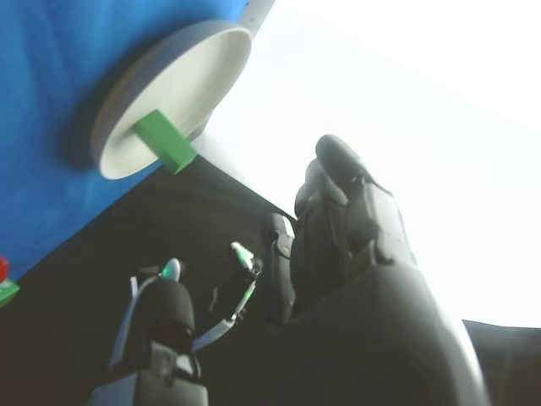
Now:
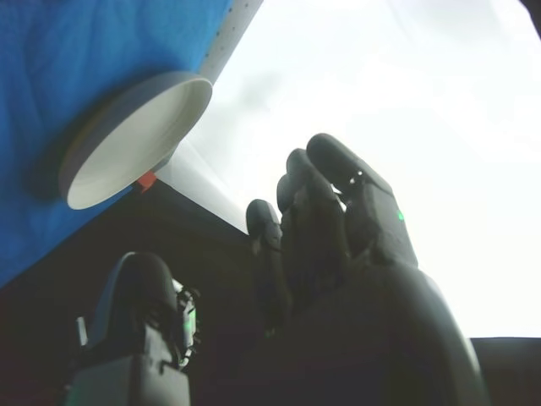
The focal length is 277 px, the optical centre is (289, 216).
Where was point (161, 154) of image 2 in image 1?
[197, 120]
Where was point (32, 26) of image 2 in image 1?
out of view
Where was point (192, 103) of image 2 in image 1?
[229, 62]
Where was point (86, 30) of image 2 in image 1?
out of view
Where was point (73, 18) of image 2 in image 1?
out of view
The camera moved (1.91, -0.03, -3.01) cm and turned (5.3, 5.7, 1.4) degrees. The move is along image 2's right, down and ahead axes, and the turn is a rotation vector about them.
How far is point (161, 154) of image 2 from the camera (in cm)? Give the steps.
Match in image 1: (197, 120)
Lens distortion: small
Corrected for the turn = (197, 120) rotated by (-5.3, -5.7, -1.4) degrees = (166, 147)
Shift in y = 147 - 154 = -7 px, too small to triangulate
Depth ≈ 39.9 cm
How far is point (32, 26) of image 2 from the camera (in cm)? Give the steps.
Match in image 1: out of view, so can't triangulate
Depth ≈ 12.7 cm
